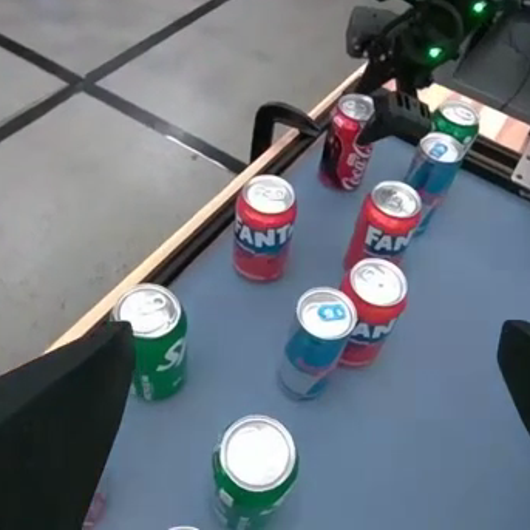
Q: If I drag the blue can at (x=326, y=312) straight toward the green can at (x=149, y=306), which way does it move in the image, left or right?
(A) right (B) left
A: B
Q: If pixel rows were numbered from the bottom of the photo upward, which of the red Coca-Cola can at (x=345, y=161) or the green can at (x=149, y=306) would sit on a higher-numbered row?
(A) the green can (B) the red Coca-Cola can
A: B
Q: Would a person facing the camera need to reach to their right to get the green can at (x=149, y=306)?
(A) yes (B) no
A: A
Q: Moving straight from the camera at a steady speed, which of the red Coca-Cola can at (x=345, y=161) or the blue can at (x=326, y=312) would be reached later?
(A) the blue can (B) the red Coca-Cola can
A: B
